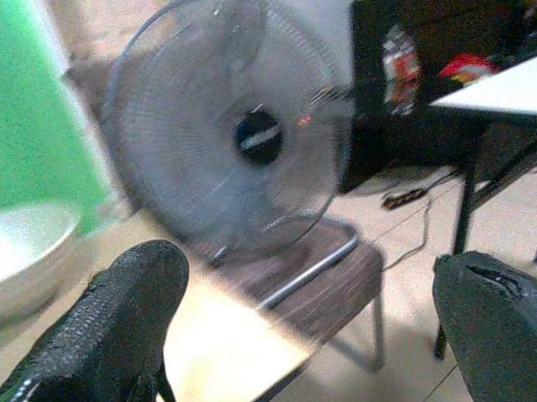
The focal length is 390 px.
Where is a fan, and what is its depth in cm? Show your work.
Position in the image: (227, 134)
Edge pixels: (131, 40), (328, 202)
Size in the image = √((328 - 131)² + (202 - 40)²) = 255 px
Actual size ≈ 43.4 cm
Depth = focal length × actual size / size in the image = 390 × 43.4 / 255 = 66.4 cm
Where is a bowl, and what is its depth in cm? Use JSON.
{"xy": [17, 249], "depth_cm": 42.4}
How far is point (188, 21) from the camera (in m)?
0.559
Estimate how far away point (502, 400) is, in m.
0.074
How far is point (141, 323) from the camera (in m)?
0.074
